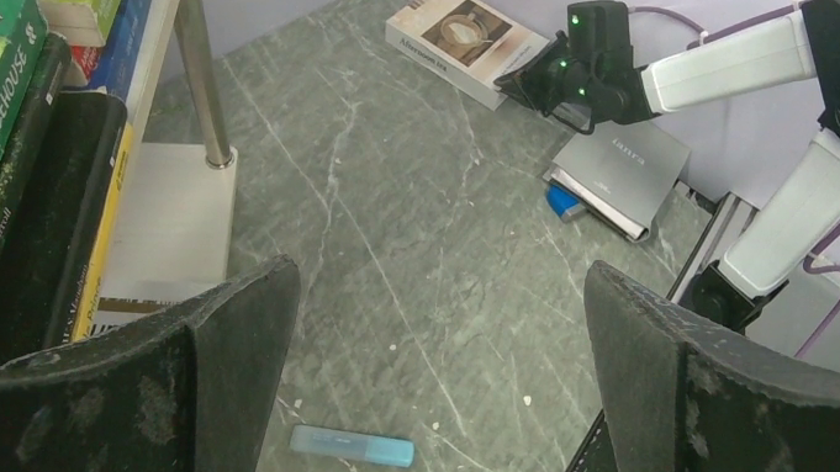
Identify whether the black book at <33, 295> is left or right of the gripper in the image.
left
Identify whether the shelf post is left or right of the gripper in the image.
left
Does the TCP fall short of the shelf post after 60 cm along its heading? (Y/N)
N
How far forward, along the gripper's axis, is the black book at <33, 295> from the tips of the jaws?
0.9 cm
